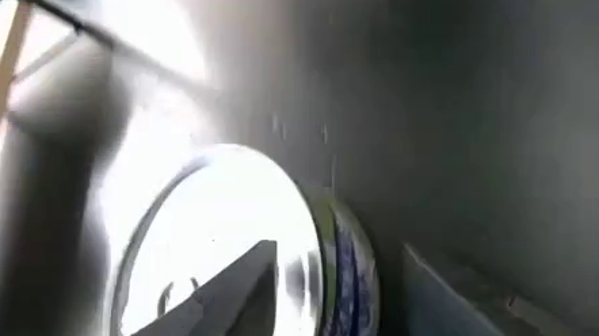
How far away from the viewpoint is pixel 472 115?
0.123 metres

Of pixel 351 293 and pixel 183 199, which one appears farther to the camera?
pixel 183 199

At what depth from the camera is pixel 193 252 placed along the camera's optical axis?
131 mm

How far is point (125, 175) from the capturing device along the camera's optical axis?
0.743ft

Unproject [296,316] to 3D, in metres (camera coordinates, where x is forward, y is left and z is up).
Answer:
(0.101, 0.001, -0.035)

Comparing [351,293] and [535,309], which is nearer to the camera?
[535,309]

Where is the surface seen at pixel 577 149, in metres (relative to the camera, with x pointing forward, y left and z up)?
(0.104, -0.067, 0.004)

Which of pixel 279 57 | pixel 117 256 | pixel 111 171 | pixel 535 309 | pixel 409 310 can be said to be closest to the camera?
pixel 535 309

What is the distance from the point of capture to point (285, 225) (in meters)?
0.112

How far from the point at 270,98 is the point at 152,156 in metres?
0.076

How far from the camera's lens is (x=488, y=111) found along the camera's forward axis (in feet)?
0.395

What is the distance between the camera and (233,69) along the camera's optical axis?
0.649 ft

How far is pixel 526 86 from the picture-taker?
11.6 cm

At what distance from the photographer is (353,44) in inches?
6.27

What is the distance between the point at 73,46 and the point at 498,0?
0.306 m

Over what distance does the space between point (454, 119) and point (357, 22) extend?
58 millimetres

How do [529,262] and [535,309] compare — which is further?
[529,262]

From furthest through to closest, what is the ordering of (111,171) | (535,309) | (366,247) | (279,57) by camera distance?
(111,171), (279,57), (366,247), (535,309)

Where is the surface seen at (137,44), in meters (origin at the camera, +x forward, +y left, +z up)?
(0.266, 0.097, 0.074)

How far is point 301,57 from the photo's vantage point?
0.173m

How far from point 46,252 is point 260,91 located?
0.171 metres

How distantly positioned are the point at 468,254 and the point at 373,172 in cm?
3.9

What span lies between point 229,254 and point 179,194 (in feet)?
0.103
